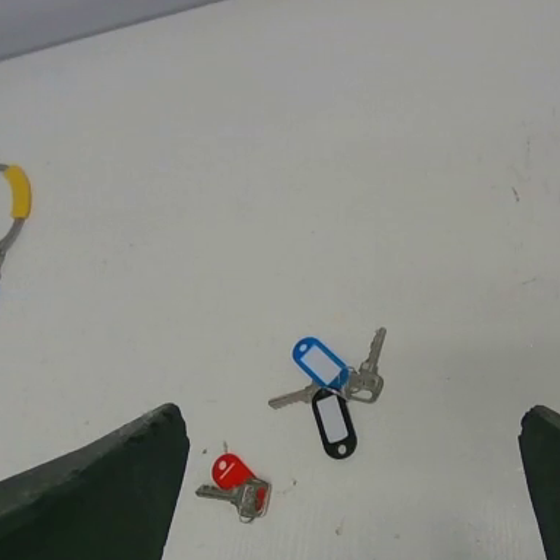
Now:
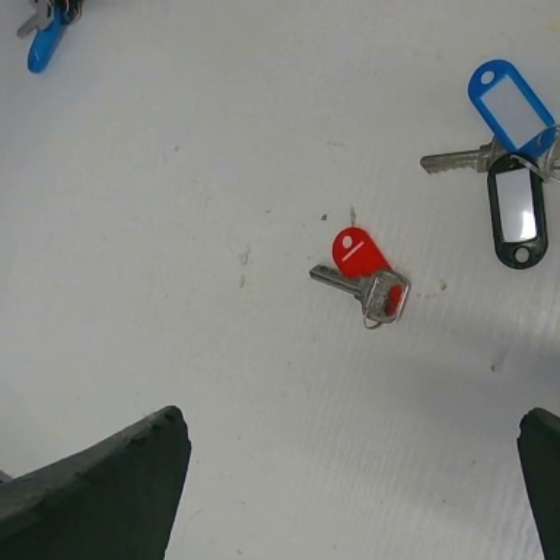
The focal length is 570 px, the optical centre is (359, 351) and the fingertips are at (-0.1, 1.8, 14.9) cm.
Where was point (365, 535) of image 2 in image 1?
out of view
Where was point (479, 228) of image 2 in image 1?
[312, 439]
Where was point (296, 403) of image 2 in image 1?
out of view
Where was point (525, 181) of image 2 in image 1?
[335, 403]
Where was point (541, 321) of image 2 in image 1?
[363, 490]
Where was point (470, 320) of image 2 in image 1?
[315, 500]
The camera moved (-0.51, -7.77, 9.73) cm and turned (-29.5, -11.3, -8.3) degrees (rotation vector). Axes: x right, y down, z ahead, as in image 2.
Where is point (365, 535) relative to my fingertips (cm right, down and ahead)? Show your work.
In image 1: out of view, so can't triangulate
Depth ≈ 28.2 cm
Right of the camera = (x − centre x) × depth / focal length = (365 − 359) × 28.2 / 570 = 0.3 cm
Down from the camera = (y − centre y) × depth / focal length = (535 − 351) × 28.2 / 570 = 9.1 cm
From the fingertips = (right, down, depth) − fingertips = (0.3, 9.1, 28.2) − (-0.1, 1.8, 14.9) = (0.4, 7.3, 13.3) cm
Is that point where the fingertips would close? no
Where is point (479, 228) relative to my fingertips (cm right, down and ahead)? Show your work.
In image 1: (312, 439)
Lens distortion: small
Without the rotation = (312, 439) rotated by (29.5, 11.3, 8.3) degrees = (437, 136)
Parallax in y = 136 − 228 = -92 px
Pixels from centre = 136 − 351 = -215 px
Depth = (focal length × move down − pixels from centre × move ahead) / parallax = (570 × (-7.77) − (-215) × 9.73) / (-92) = (-4428.9 − (-2091.95)) / (-92) = -2336.95 / (-92) = 25.4 cm
Right of the camera = (x − centre x) × depth / focal length = (479 − 359) × 25.4 / 570 = 5.3 cm
Down from the camera = (y − centre y) × depth / focal length = (228 − 351) × 25.4 / 570 = -5.5 cm
From the fingertips = (right, down, depth) − fingertips = (5.3, -5.5, 25.4) − (-0.1, 1.8, 14.9) = (5.4, -7.3, 10.5) cm
Is that point where the fingertips would close? no
